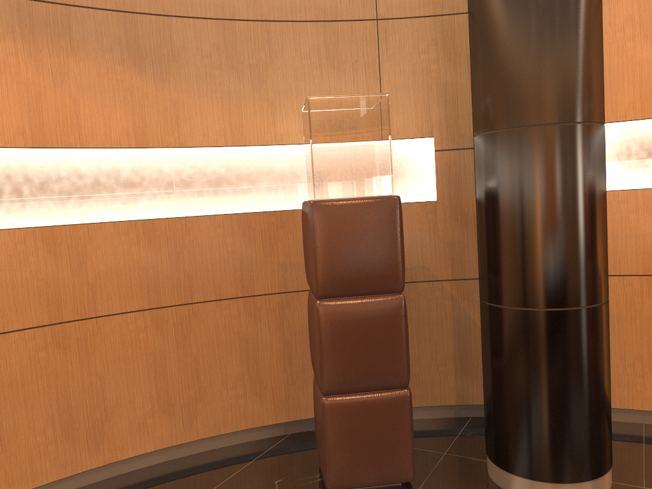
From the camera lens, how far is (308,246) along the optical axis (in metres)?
2.78

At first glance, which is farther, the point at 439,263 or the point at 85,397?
the point at 439,263

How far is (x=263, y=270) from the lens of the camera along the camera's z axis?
350 centimetres

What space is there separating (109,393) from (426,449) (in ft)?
6.06

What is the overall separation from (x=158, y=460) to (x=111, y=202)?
155 cm

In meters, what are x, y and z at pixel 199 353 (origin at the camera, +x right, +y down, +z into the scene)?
(-0.76, 0.65, 3.38)

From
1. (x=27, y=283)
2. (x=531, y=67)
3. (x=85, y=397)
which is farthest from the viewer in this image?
(x=85, y=397)

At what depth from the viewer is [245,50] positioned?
11.1 ft

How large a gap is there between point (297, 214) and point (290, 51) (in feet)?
3.28

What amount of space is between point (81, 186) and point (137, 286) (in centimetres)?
63

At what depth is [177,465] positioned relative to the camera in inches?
131

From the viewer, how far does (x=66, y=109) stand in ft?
9.76

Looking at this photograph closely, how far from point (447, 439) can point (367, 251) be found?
4.74 ft

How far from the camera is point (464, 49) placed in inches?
138

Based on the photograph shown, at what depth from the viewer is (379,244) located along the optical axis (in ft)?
9.06

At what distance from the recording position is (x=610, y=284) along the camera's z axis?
3442 mm

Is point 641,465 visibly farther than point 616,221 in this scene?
No

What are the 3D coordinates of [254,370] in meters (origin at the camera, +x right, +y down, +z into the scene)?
(-0.45, 0.78, 3.52)

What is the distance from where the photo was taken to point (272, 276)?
3.52m

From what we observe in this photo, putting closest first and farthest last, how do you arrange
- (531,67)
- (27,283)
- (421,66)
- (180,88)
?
(531,67), (27,283), (180,88), (421,66)

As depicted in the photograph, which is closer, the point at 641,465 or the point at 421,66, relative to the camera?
the point at 641,465

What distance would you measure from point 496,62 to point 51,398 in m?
2.80

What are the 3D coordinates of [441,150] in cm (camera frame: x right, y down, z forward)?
(73, -60, 359)
